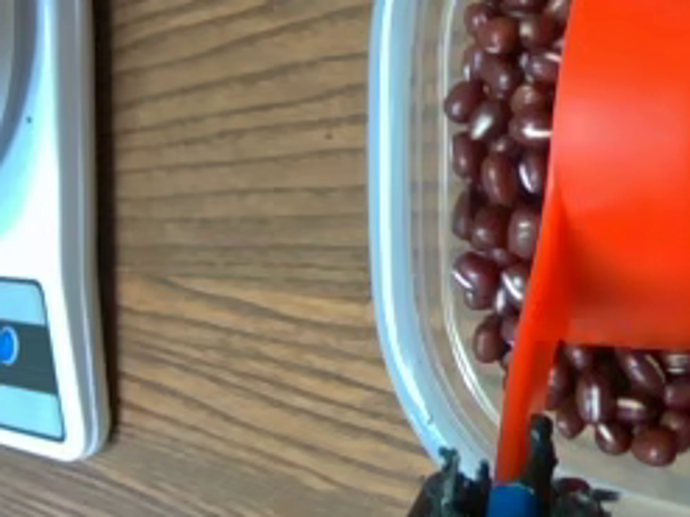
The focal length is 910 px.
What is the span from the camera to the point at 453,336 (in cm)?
15.2

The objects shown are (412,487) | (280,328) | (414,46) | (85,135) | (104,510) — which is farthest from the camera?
(104,510)

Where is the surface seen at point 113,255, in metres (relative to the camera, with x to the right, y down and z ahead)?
(-0.076, -0.002, 0.331)

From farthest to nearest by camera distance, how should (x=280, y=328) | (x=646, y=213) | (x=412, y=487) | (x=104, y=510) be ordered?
(x=104, y=510) → (x=280, y=328) → (x=412, y=487) → (x=646, y=213)

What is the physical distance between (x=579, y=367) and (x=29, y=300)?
220 millimetres

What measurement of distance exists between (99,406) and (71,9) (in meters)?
0.131

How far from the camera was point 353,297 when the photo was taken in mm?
256

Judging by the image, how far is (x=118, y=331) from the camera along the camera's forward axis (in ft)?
1.087

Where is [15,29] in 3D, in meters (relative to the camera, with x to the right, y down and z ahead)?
(-0.101, -0.072, 0.305)

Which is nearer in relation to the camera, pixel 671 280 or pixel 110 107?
pixel 671 280

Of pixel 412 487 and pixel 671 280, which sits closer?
pixel 671 280

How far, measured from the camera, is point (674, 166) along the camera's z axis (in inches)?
4.39

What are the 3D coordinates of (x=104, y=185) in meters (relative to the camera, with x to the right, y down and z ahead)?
(-0.079, -0.026, 0.331)

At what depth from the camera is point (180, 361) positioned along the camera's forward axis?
31.0 centimetres

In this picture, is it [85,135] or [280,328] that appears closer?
[280,328]

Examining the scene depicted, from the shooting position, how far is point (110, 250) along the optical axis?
1.089ft

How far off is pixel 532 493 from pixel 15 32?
10.51 inches

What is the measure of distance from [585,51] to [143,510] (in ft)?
0.849

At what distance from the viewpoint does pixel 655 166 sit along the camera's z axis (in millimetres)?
112

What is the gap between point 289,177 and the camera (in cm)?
27.0

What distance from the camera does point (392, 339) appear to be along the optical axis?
0.149m

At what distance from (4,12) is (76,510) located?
175mm

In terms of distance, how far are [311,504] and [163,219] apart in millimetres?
104
